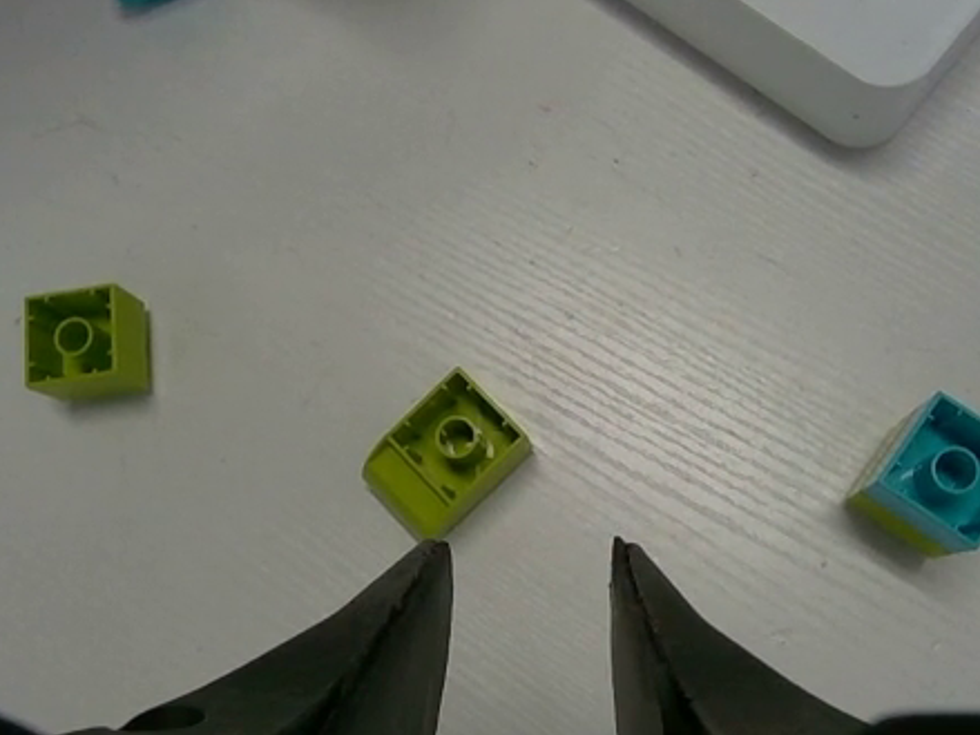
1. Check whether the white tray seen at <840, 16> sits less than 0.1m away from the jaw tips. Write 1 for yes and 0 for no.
0
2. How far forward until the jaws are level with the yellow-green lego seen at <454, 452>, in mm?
98mm
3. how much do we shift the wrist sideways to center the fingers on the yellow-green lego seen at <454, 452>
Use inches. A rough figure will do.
left by 1in
